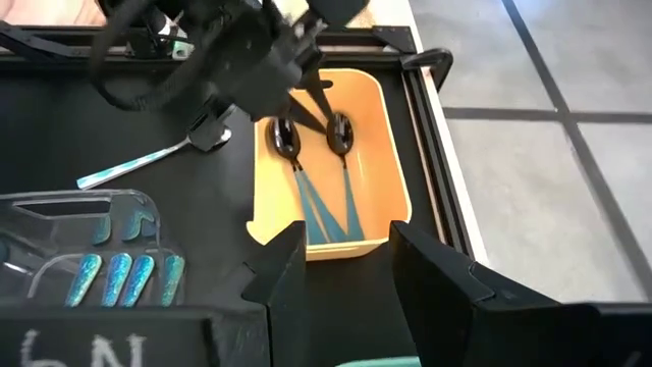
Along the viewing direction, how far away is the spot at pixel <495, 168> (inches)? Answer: 55.7
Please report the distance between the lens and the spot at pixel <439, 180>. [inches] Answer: 15.1
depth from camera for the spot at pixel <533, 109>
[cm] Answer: 159.9
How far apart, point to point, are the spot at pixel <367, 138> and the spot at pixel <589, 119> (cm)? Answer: 172.9
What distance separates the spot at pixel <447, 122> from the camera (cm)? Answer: 153.0
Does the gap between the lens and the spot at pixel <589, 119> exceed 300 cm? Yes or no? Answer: no
